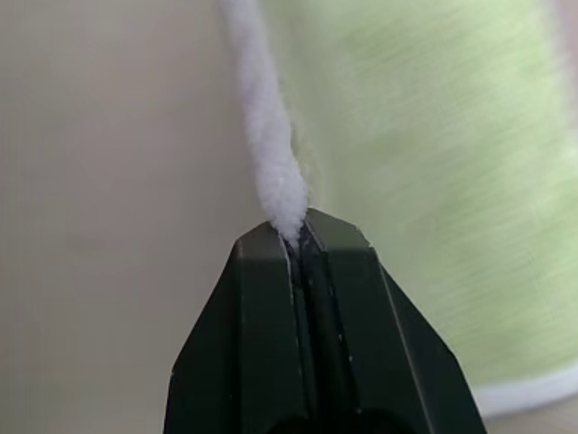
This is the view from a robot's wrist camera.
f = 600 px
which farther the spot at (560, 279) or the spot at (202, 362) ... the spot at (560, 279)
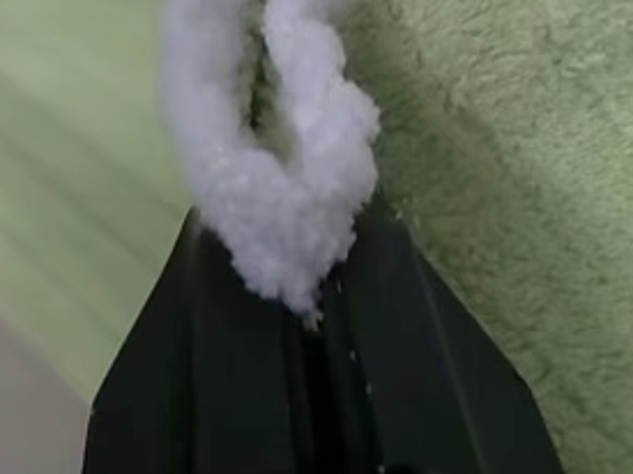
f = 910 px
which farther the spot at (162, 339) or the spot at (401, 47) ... the spot at (401, 47)
